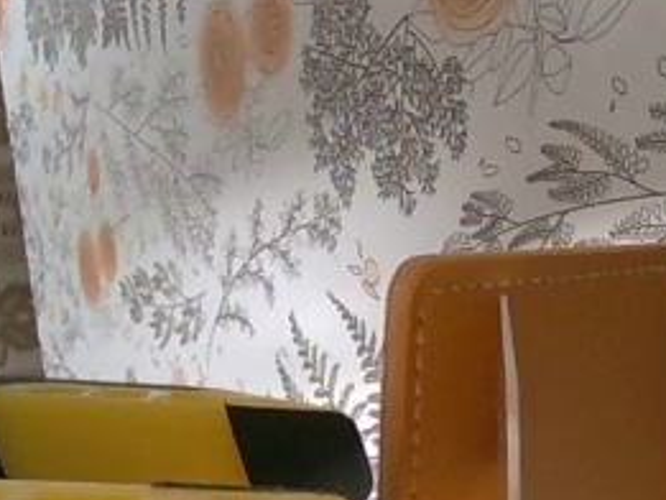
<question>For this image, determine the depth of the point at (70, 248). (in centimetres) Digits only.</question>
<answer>56.9</answer>
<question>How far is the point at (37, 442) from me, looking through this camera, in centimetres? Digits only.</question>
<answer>16.9</answer>
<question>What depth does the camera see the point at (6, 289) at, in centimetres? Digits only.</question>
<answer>73.0</answer>
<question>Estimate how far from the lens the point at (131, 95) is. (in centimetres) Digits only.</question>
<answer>45.0</answer>
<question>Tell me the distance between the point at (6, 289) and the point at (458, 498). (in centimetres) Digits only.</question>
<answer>65.2</answer>
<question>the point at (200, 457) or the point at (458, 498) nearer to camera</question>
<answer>point at (458, 498)</answer>
